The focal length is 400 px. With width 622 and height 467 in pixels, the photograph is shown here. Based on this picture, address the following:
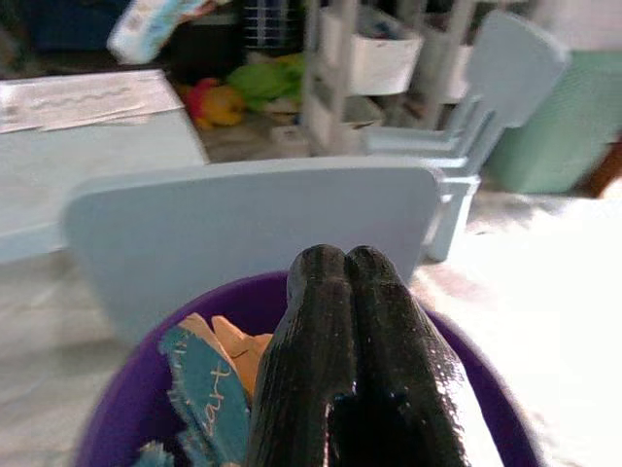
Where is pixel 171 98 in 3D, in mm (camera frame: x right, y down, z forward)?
(-298, -282, 818)

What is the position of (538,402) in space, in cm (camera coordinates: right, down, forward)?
(51.7, 38.7, 91.0)

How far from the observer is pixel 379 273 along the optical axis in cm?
7.9

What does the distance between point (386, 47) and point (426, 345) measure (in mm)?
1173

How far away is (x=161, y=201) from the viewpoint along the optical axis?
1.136 ft

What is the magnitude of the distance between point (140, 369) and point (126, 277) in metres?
0.132

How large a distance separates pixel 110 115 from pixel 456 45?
3.183 feet

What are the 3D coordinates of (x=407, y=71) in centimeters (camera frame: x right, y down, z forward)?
(27.8, -48.7, 117.9)

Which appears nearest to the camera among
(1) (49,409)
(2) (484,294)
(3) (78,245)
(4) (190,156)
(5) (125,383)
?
(5) (125,383)

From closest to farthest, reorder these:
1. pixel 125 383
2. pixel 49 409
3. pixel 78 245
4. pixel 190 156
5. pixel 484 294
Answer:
pixel 125 383
pixel 78 245
pixel 190 156
pixel 49 409
pixel 484 294

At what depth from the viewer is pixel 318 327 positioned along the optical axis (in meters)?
0.063

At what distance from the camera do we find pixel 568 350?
1017mm

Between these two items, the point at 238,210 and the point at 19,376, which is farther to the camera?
the point at 19,376

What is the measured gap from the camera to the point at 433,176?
0.423 m

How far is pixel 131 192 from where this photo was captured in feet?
1.098

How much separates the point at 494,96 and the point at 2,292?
130.6cm

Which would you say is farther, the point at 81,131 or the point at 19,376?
the point at 19,376

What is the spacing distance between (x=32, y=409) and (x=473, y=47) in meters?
1.385

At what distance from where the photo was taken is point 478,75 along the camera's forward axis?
1.069 m

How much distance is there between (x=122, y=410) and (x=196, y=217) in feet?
0.552

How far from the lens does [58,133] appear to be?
2.263 feet

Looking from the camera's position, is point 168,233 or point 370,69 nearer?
point 168,233

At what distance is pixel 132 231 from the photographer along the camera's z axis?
35.3cm
